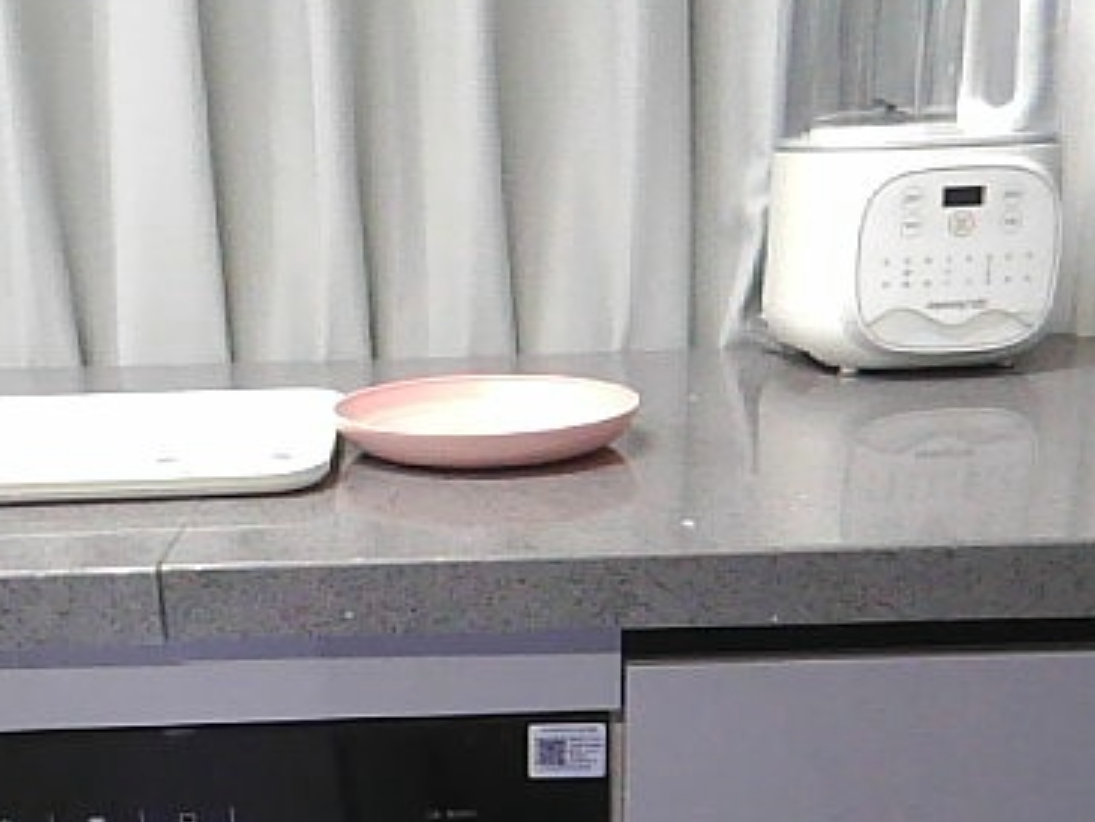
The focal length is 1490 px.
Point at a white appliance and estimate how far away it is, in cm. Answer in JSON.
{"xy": [916, 157], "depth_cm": 108.4}
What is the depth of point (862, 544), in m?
0.728
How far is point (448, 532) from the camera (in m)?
0.775
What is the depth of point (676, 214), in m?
1.304
